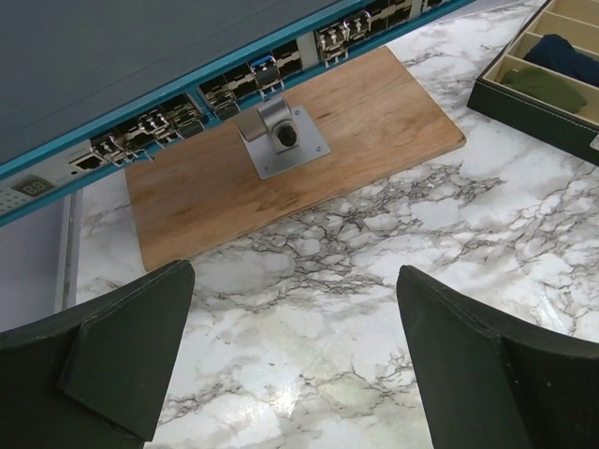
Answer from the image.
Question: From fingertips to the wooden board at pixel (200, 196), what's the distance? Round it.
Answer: 0.36 metres

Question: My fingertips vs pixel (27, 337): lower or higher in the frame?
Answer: higher

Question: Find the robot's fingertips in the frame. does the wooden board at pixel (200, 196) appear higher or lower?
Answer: higher

